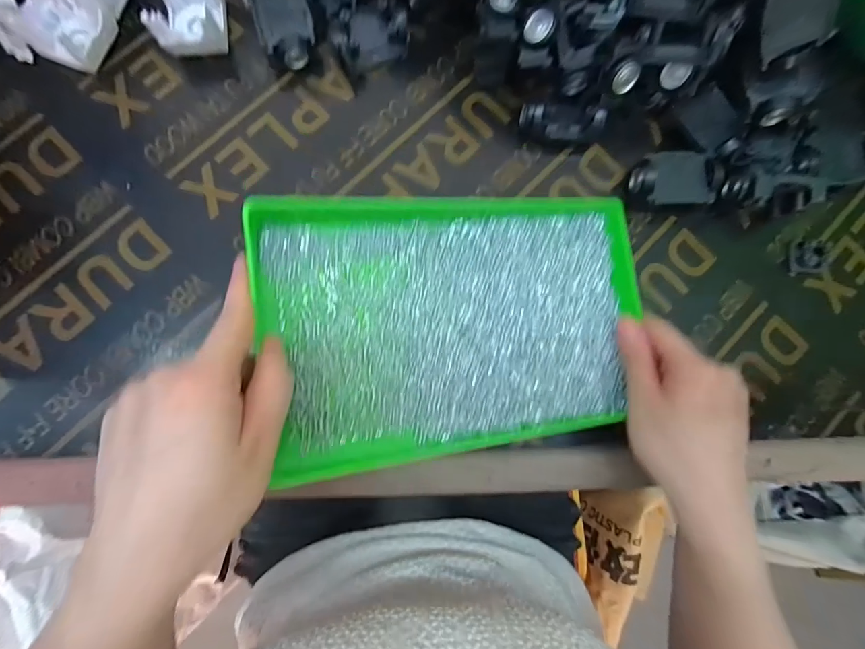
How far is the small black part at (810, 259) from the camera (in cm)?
31.8
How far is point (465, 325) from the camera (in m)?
0.238
